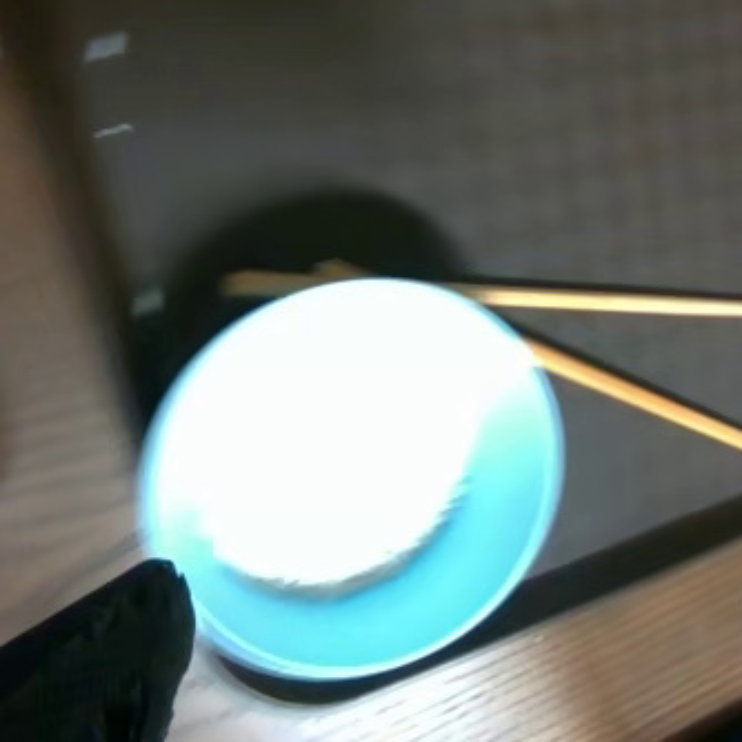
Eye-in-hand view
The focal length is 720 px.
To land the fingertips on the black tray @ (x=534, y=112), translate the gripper 24 mm right, 33 mm up and 200 mm forward.
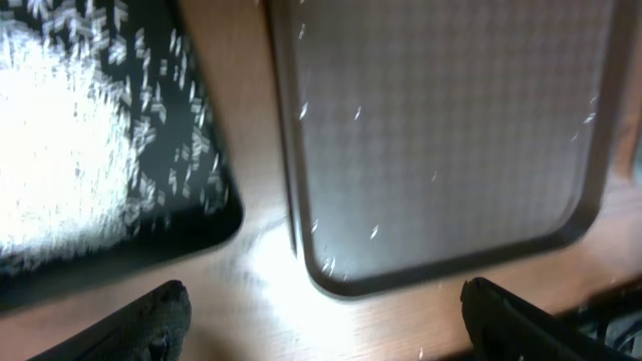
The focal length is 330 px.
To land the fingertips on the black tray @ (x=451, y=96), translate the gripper 102 mm right, 19 mm up and 190 mm forward.
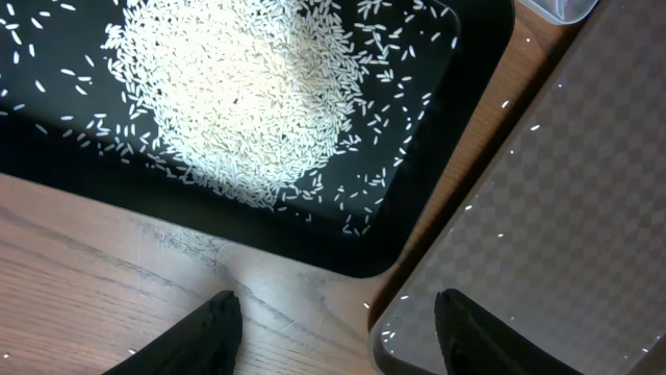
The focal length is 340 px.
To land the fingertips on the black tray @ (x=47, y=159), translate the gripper 168 mm left, 1 mm up and 112 mm forward.
